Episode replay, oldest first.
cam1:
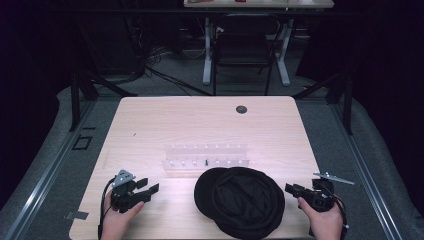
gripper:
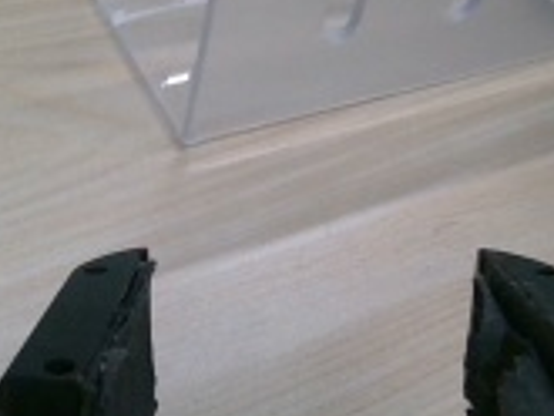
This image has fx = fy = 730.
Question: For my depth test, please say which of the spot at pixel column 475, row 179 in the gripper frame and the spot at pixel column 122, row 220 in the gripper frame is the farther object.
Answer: The spot at pixel column 475, row 179 in the gripper frame.

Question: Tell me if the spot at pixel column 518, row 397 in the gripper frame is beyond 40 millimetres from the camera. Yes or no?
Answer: Yes.

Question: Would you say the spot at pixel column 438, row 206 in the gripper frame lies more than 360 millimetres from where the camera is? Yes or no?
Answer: No.

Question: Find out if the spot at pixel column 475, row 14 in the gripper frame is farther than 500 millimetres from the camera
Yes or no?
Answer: No.

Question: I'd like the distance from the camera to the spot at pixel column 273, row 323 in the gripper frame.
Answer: 161 millimetres.

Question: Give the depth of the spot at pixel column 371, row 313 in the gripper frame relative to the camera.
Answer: 169 millimetres.

